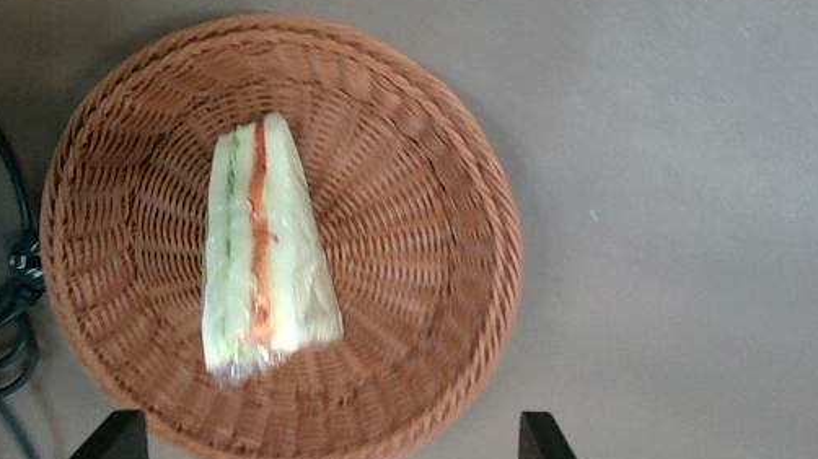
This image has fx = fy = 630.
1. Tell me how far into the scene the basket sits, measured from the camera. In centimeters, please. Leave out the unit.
42.4
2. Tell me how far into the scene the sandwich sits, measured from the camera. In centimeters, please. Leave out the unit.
33.3
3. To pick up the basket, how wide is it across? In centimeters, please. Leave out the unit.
28.9
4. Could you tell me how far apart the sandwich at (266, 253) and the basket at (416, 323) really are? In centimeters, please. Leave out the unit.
13.3
